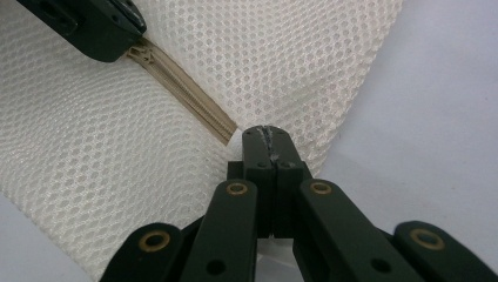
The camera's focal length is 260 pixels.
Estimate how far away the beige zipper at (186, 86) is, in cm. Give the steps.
Real size ~ 1.1 cm
Opposite edges: (176, 98), (193, 80)
Size in pixels = sqrt((193 - 176)**2 + (98 - 80)**2) = 25 px
Depth = focal length * real size / size in pixels = 260 * 1.1 / 25 = 11.4 cm
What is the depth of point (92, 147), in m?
0.11
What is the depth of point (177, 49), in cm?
12.1
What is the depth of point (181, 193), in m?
0.09
